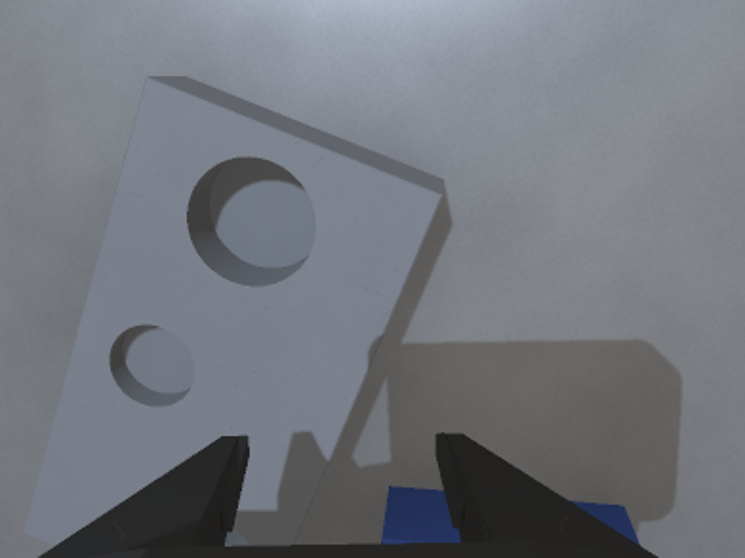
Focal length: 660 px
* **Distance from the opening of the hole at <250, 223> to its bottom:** 0.016 meters
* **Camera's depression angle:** 71°
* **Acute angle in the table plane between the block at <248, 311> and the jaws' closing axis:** 69°
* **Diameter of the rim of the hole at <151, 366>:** 0.023 meters
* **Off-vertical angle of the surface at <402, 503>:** 0°
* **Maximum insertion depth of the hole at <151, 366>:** 0.007 meters
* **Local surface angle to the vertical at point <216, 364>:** 90°
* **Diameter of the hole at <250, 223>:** 0.031 meters
